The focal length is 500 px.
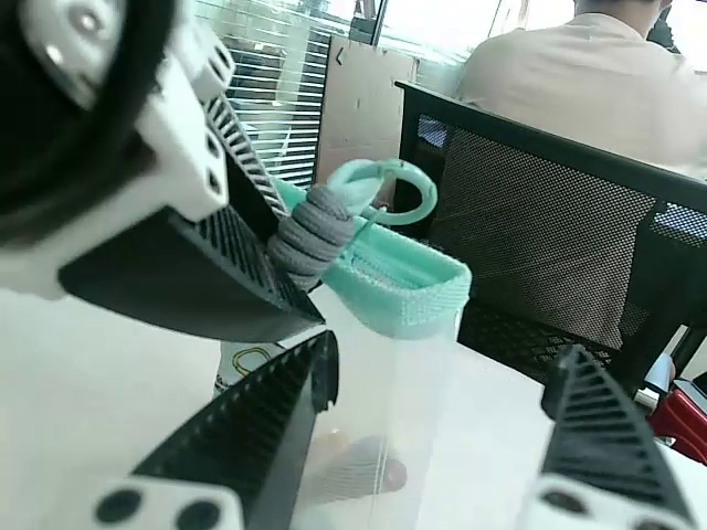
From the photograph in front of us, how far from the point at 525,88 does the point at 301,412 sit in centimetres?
74.4

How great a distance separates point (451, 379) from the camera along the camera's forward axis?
1.564 ft

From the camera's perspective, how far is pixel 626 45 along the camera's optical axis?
0.722m

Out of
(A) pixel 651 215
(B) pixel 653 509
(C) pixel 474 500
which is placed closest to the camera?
(B) pixel 653 509

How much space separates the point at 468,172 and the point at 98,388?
594 millimetres

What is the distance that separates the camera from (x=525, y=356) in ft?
2.694

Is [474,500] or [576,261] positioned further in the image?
[576,261]

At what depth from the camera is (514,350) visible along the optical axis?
2.716ft

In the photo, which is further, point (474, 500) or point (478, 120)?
point (478, 120)

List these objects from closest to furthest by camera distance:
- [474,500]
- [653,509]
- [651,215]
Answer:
[653,509], [474,500], [651,215]

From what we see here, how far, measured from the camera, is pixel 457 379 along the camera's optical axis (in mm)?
480

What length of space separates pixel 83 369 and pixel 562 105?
0.688m

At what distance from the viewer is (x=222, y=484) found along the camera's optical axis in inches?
3.09

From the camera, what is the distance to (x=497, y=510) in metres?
0.353

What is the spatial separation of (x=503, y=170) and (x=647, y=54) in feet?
0.858

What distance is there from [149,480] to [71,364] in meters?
0.342

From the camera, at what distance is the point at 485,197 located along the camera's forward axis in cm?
77.3

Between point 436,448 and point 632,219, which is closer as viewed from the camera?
point 436,448

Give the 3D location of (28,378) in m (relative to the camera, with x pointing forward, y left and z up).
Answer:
(0.340, 0.231, -0.077)

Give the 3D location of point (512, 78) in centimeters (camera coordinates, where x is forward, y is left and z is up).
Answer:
(74.7, -21.8, 27.9)

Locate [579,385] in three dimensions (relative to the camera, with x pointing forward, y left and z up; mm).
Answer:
(112, -48, -27)

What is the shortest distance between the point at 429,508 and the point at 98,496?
0.309 m

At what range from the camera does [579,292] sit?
29.44 inches
